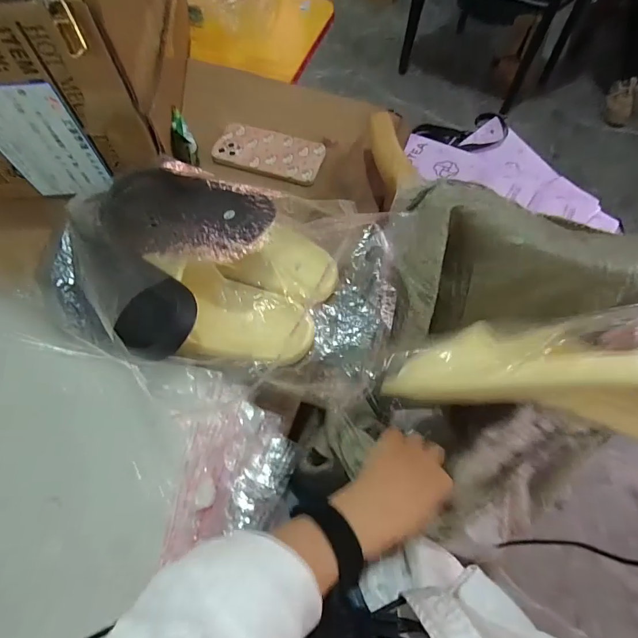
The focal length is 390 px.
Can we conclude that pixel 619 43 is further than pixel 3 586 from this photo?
Yes

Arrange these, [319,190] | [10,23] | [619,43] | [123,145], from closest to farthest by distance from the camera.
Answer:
[10,23], [123,145], [319,190], [619,43]

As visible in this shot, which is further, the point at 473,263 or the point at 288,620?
the point at 473,263

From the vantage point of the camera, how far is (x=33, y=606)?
1.102 feet

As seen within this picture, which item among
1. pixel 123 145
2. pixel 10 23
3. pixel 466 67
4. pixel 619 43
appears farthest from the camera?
pixel 466 67

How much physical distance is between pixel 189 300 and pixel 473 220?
32.1 cm

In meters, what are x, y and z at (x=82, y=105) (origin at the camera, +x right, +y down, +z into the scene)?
(-0.259, -0.234, 0.430)

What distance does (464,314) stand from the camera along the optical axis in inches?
20.18

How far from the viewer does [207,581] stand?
23.8 cm

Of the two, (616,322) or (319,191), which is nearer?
(616,322)

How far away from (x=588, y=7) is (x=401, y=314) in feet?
5.793

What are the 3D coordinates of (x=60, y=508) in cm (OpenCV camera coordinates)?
(-24.5, 17.9, 37.2)

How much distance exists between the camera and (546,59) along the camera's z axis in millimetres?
1471

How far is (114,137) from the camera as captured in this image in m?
0.472

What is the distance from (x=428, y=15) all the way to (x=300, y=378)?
5.913 feet

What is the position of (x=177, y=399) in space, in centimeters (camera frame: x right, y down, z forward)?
(-14.0, 8.0, 38.8)

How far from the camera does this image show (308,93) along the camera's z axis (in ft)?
2.202

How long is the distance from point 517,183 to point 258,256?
0.468 meters

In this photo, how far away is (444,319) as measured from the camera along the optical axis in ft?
1.760

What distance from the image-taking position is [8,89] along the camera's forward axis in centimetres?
40.6

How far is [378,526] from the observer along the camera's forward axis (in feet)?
1.003

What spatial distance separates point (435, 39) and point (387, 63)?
0.266 m

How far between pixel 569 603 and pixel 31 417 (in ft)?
3.615
